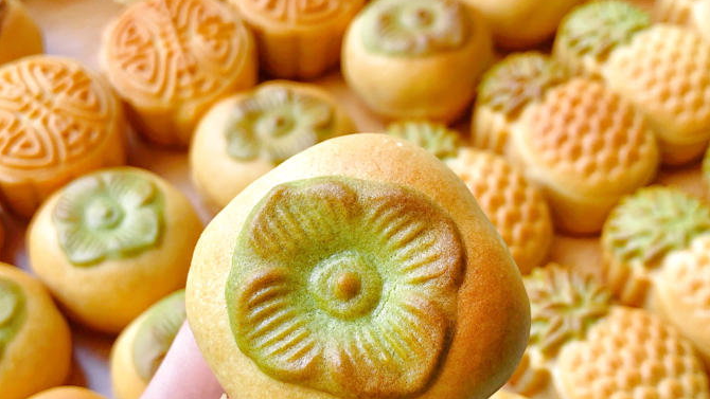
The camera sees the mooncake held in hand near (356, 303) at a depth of 8.0 in.
